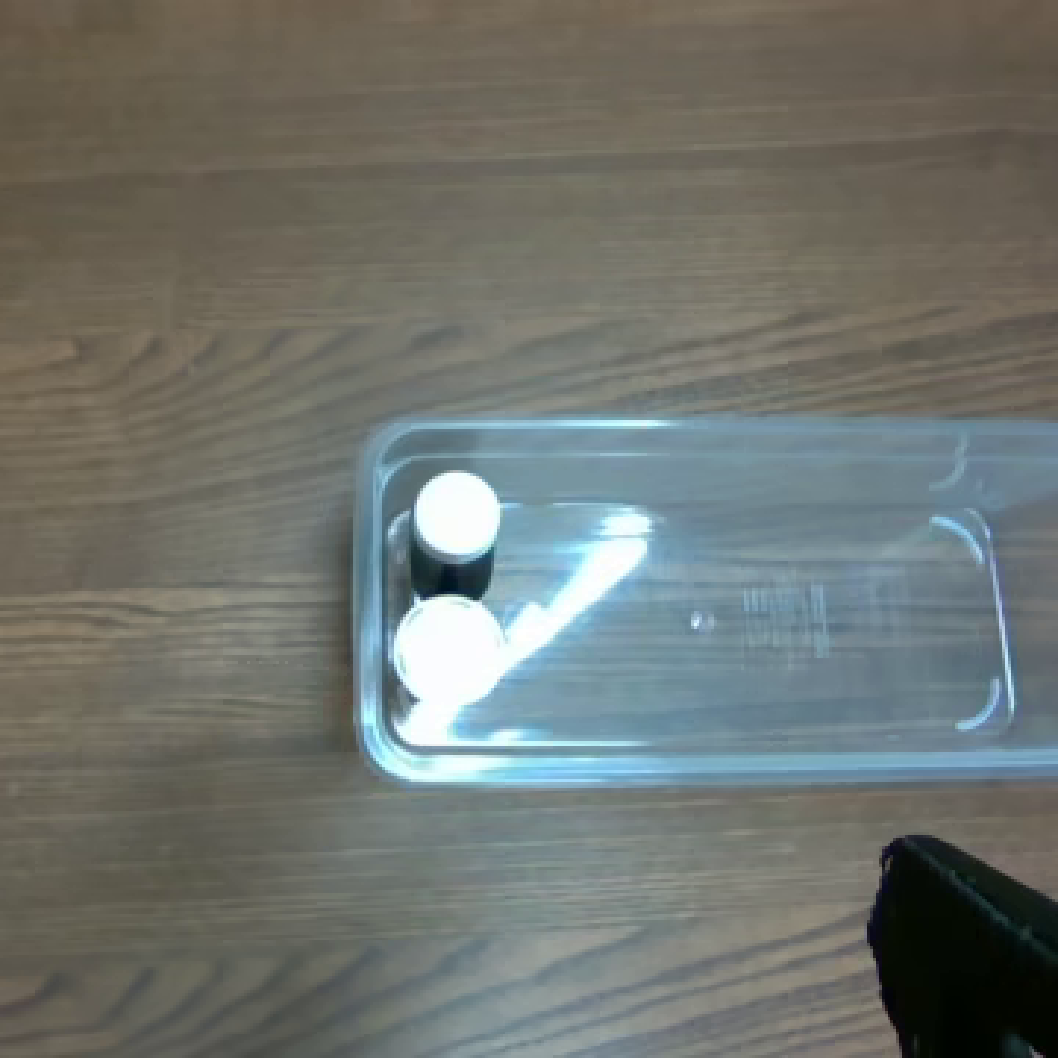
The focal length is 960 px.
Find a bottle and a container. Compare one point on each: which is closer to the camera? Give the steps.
Bottle: pixel (454, 512), depth ≈ 32.7 cm
Container: pixel (812, 601), depth ≈ 44.8 cm
Depths: 32.7 < 44.8
Answer: bottle
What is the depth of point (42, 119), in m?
0.482
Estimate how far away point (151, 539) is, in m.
0.437
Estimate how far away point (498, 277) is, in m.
0.476
